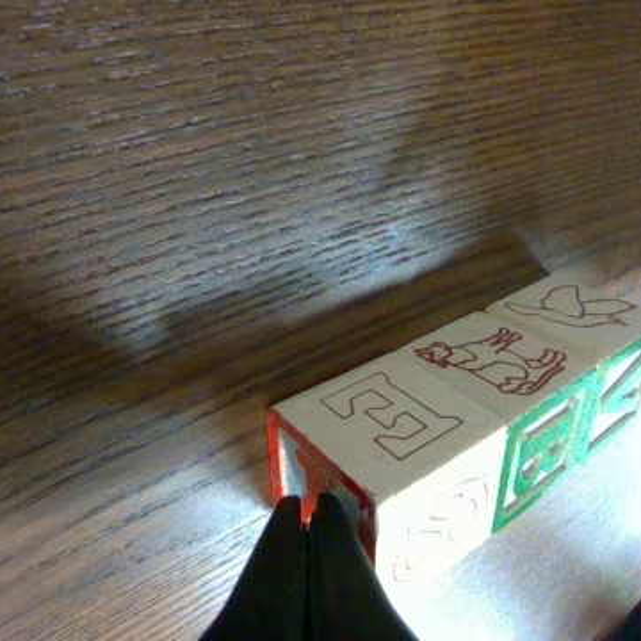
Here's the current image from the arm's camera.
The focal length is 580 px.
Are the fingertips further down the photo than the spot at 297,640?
no

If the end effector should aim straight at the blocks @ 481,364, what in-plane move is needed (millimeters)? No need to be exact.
35 right and 13 up

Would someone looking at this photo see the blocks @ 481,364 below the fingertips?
no

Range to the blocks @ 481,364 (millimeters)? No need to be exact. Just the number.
116

